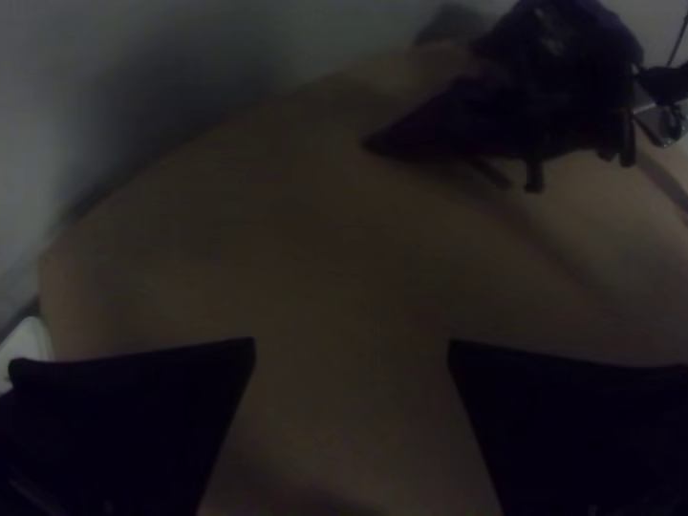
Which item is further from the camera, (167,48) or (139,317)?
(167,48)

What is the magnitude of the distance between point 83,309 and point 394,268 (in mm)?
376

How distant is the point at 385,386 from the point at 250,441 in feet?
0.413

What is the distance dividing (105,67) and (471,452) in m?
0.687

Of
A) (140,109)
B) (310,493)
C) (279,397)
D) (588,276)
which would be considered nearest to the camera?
(310,493)

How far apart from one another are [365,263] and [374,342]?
0.264 ft

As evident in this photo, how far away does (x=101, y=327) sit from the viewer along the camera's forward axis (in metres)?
0.300

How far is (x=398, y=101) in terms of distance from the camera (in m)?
0.467

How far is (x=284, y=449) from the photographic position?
0.238 m

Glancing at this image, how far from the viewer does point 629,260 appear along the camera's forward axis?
30.4 centimetres

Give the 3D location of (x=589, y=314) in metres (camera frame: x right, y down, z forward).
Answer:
(0.260, 0.059, 0.277)

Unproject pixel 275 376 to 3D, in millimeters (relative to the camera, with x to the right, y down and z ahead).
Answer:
(-60, 103, 270)

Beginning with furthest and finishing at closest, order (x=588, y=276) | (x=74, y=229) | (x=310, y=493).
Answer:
(x=74, y=229) > (x=588, y=276) > (x=310, y=493)

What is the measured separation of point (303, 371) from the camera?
0.894 feet

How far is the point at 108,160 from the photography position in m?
0.470

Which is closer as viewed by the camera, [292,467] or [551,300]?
[292,467]

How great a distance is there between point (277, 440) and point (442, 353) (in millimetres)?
162

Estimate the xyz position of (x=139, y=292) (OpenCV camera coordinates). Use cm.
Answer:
(-23.2, 3.8, 32.1)

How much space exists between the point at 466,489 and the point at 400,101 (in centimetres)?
50.5

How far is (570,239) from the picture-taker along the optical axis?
0.325m

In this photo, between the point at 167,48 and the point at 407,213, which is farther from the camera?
the point at 167,48

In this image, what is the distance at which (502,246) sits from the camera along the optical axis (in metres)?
0.326

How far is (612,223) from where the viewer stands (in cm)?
33.3
